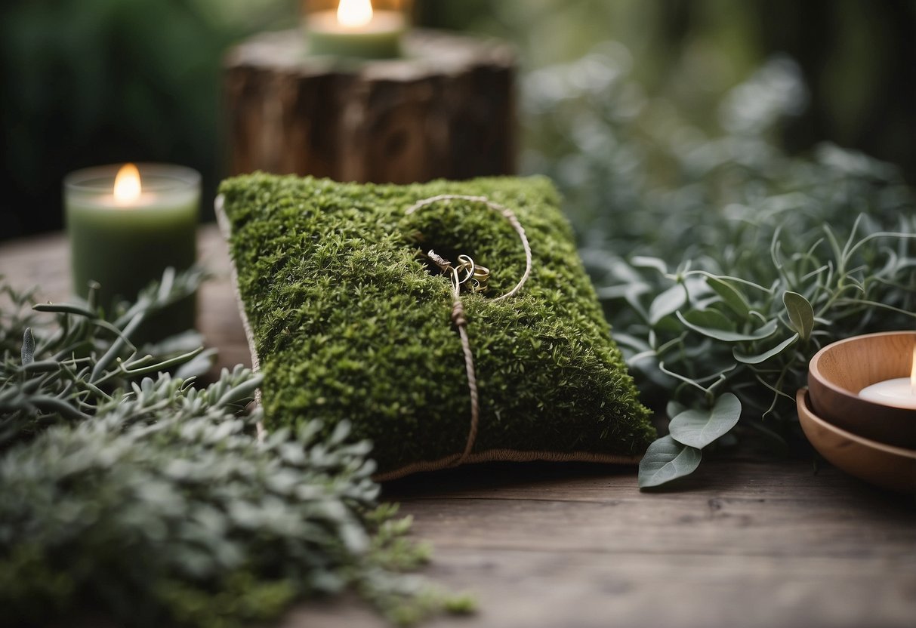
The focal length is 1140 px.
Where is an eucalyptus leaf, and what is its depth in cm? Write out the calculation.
Pixel: (732, 334)
Edges: (678, 318), (775, 332)
Span in the image = sqrt((775 - 678)^2 + (332 - 318)^2) = 98 px
True span ≈ 4.6 cm
Distance from the camera = focal length * true span / span in the image = 1140 * 4.6 / 98 = 53.5 cm
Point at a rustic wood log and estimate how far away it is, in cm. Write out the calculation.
Pixel: (374, 110)
Edges: (228, 107), (514, 112)
Span in the image = sqrt((514 - 228)^2 + (112 - 107)^2) = 286 px
True span ≈ 17.8 cm
Distance from the camera = focal length * true span / span in the image = 1140 * 17.8 / 286 = 71.0 cm
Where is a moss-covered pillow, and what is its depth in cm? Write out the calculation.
Pixel: (405, 331)
Edges: (223, 225), (652, 430)
Span in the image = sqrt((652 - 223)^2 + (430 - 225)^2) = 475 px
True span ≈ 21.6 cm
Distance from the camera = focal length * true span / span in the image = 1140 * 21.6 / 475 = 51.8 cm
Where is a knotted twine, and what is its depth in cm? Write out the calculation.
Pixel: (461, 306)
Edges: (463, 461), (481, 196)
Span in the image = sqrt((481 - 463)^2 + (461 - 196)^2) = 266 px
True span ≈ 12.0 cm
Distance from the camera = focal length * true span / span in the image = 1140 * 12.0 / 266 = 51.4 cm
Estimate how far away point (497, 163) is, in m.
0.749
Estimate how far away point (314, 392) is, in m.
0.490
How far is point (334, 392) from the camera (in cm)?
49.1
